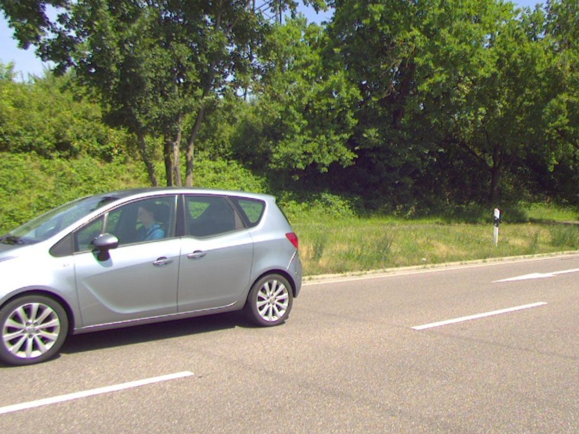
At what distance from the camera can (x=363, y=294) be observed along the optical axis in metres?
9.27

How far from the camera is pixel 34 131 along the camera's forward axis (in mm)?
21136

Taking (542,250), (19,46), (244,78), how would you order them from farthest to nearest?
(542,250)
(244,78)
(19,46)

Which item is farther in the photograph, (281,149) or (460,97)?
(460,97)

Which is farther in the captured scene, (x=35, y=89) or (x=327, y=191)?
(x=327, y=191)

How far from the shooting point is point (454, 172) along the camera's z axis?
3666cm

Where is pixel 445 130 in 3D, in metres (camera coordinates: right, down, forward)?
(8.40, -4.50, 31.23)

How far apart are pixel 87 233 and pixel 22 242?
594 millimetres

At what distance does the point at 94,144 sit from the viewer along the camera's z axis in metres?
22.1

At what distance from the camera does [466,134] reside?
111ft

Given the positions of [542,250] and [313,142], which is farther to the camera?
[313,142]

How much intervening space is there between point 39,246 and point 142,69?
6092 mm

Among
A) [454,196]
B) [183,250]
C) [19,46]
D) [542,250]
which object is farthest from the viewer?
[454,196]

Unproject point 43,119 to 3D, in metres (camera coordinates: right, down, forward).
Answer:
(-8.72, -3.34, 21.52)

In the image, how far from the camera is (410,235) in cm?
1551

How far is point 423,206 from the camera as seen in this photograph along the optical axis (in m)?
29.3

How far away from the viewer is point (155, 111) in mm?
11399

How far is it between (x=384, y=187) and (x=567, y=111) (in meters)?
8.39

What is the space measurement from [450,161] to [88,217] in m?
33.9

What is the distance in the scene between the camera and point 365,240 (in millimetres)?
14971

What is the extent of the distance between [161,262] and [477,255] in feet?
34.1

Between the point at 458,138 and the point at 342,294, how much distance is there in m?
28.5

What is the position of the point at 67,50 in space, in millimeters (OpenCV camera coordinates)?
(-3995, -2893, 10837)
